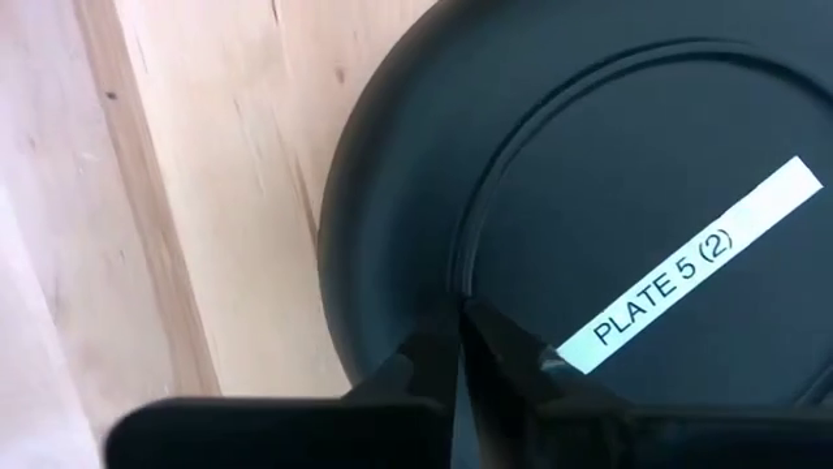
How much reach is still needed along the approach axis to get level with the white stripe label at pixel x=790, y=186 (mm)? Leave out the unit.
Answer: 23
What's the left-right and up-down distance between where the gripper is pointing and the white stripe label at pixel x=790, y=186 (mm)? Leave out the unit. Use signs: + is right and up.
Answer: [98, 26]
